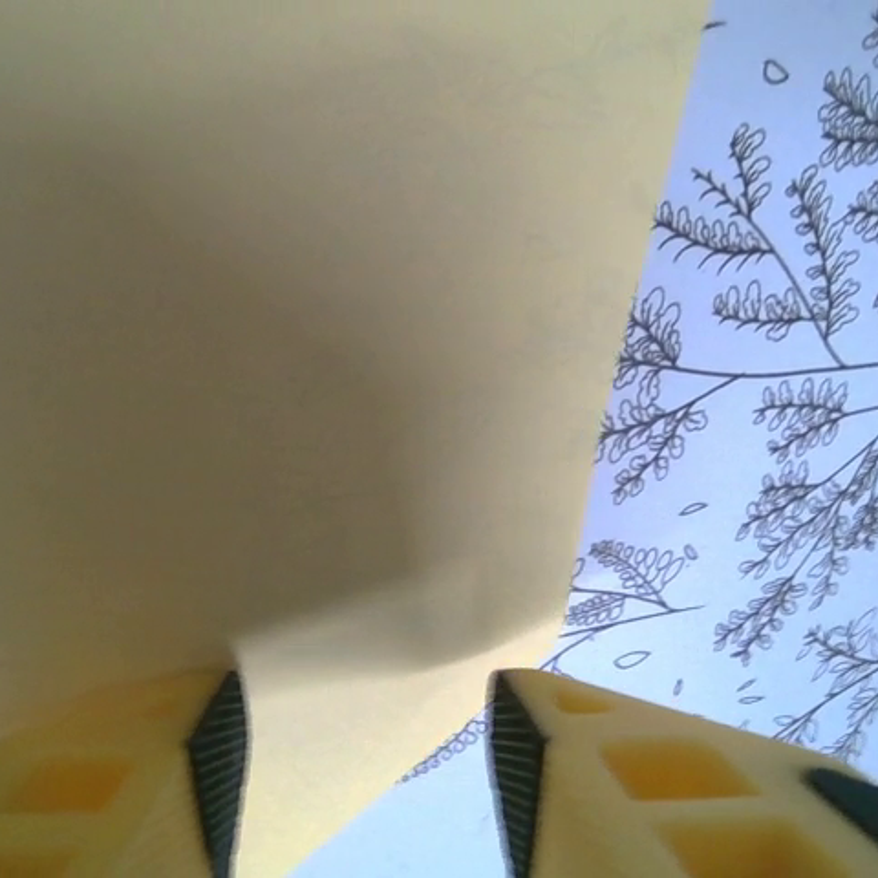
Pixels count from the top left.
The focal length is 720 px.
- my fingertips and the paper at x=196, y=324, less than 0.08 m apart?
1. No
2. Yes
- 2. Yes
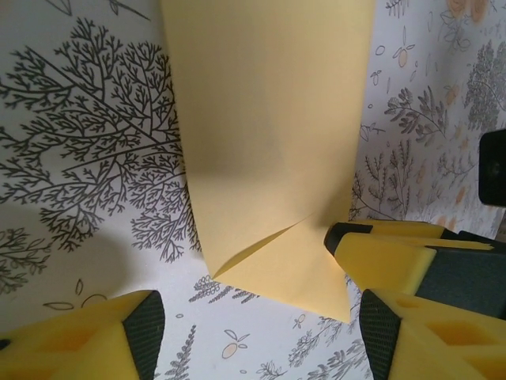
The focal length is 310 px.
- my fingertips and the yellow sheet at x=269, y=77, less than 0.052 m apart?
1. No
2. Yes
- 1. No
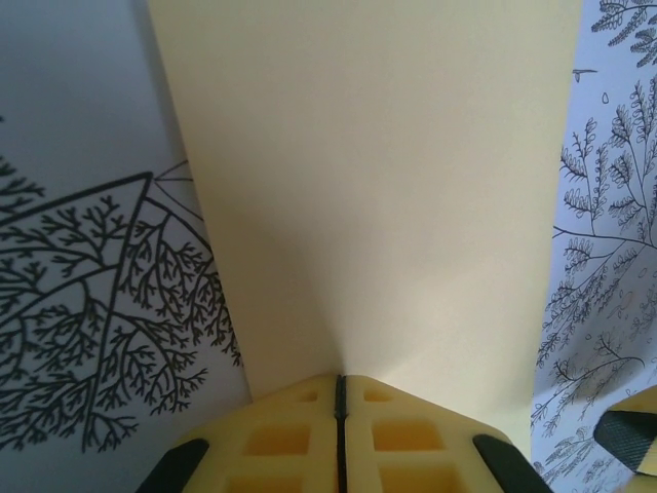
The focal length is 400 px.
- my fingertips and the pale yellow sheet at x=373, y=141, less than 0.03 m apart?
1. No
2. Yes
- 1. No
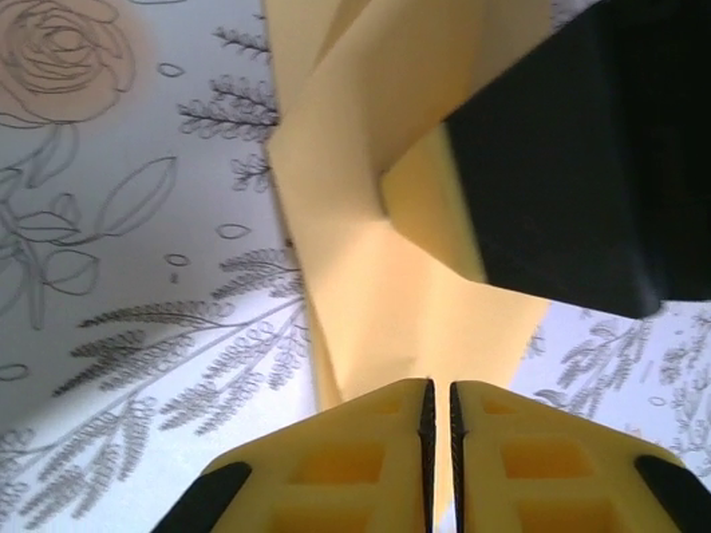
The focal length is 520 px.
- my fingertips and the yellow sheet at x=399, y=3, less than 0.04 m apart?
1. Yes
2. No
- 2. No
